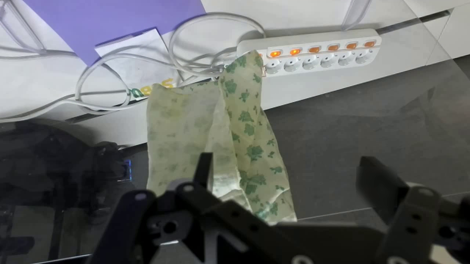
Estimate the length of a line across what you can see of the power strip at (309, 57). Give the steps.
True size ≈ 8.3 cm
Endpoints: (307, 34), (311, 72)
Size in pixels = √((311 − 307)² + (72 − 34)²) = 38 px
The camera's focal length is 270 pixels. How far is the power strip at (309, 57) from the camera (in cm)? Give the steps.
Depth = focal length × true size ÷ size in pixels = 270 × 8.3 ÷ 38 = 59.0 cm
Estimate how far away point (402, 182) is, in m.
0.127
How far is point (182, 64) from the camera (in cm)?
58.1
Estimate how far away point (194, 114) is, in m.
0.293
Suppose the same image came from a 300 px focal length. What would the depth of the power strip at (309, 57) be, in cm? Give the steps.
Depth = focal length × true size ÷ size in pixels = 300 × 8.3 ÷ 38 = 65.5 cm
